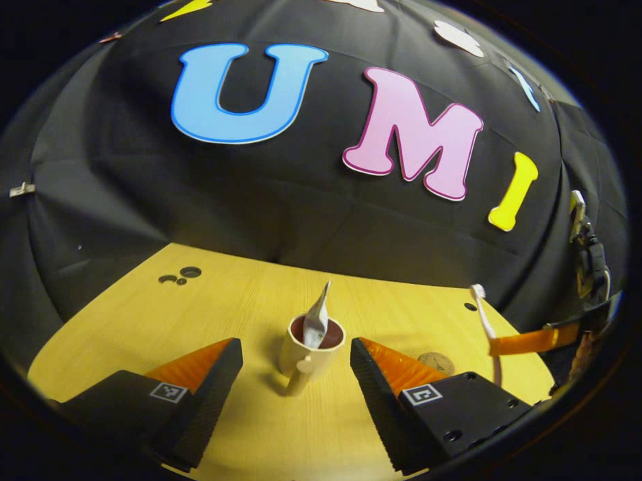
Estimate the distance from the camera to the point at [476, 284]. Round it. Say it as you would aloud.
Sixty-nine centimetres
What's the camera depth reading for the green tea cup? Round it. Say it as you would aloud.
Not visible
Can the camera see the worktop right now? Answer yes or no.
Yes
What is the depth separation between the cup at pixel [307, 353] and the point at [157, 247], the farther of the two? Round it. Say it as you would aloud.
Twenty-nine centimetres
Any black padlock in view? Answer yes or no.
No
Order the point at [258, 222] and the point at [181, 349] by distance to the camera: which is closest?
The point at [181, 349]
